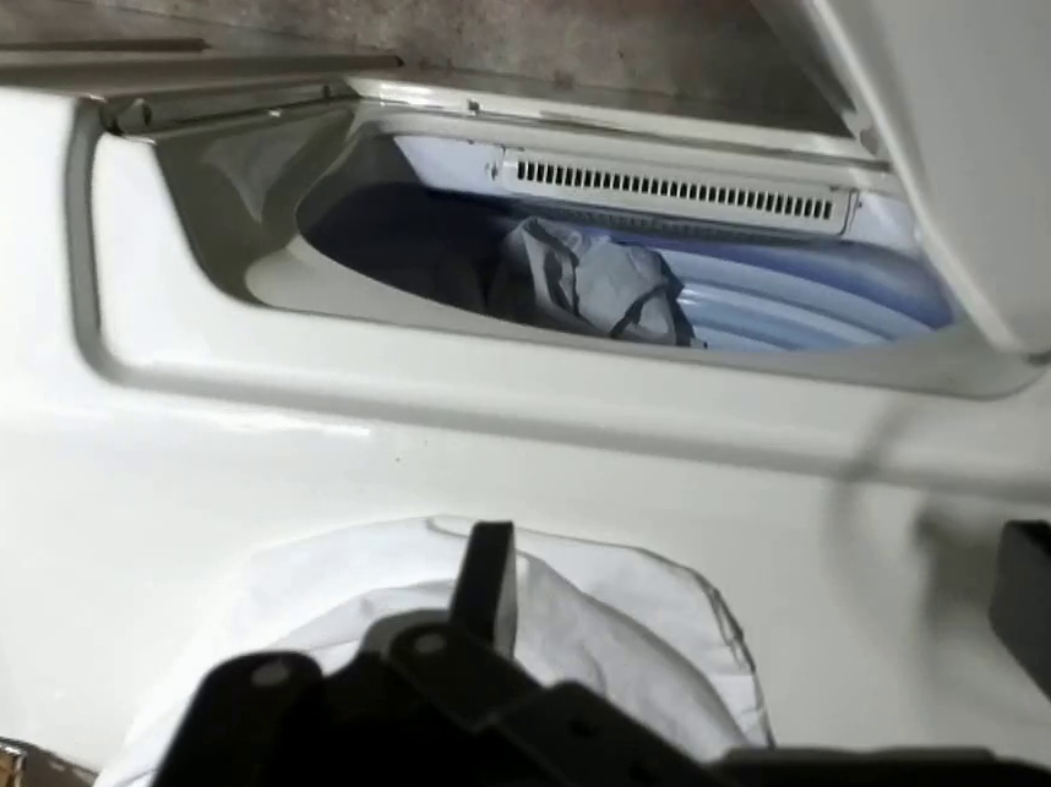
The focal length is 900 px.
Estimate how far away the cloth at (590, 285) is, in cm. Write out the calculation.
True size ≈ 20.1 cm
Opposite edges: (498, 263), (679, 306)
Size in the image = √((679 - 498)² + (306 - 263)²) = 186 px
Depth = focal length × true size / size in the image = 900 × 20.1 / 186 = 97.3 cm
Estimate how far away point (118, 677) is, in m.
0.511
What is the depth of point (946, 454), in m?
0.428
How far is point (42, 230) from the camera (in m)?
0.431
